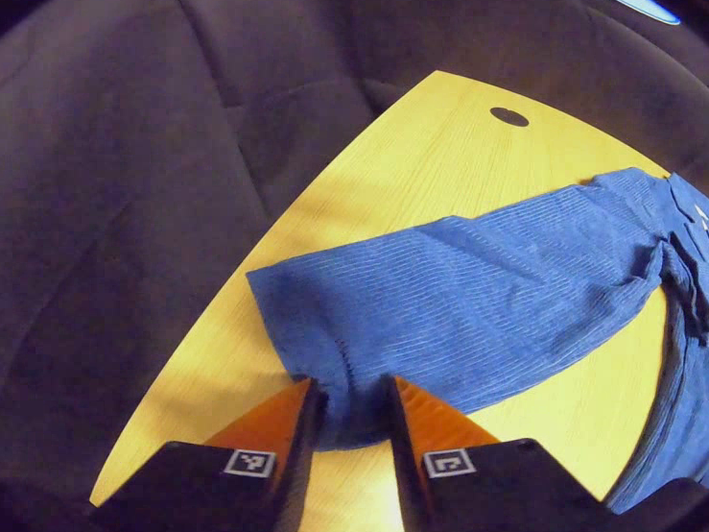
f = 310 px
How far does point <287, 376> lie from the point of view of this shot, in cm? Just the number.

15.6

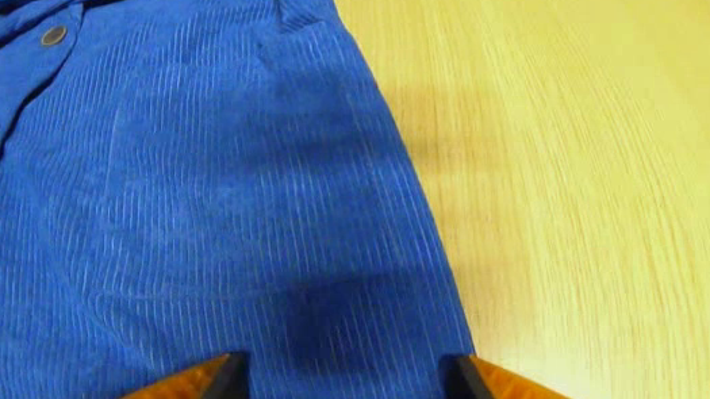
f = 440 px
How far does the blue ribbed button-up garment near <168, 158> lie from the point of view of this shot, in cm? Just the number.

17.8

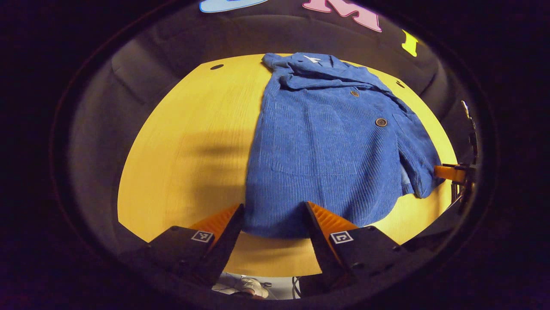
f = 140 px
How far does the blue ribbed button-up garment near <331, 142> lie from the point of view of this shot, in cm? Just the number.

18.5

